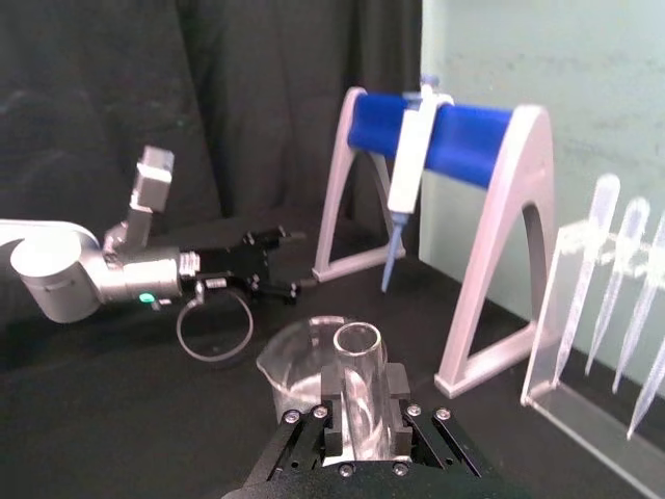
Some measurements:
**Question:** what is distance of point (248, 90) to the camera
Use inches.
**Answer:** 32.6

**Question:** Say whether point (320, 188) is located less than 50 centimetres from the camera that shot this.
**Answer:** no

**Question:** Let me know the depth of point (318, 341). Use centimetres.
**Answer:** 35.7

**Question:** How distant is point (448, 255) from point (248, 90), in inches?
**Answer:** 24.8

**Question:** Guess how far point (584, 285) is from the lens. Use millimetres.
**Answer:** 340

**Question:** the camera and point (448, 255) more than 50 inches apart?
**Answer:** no

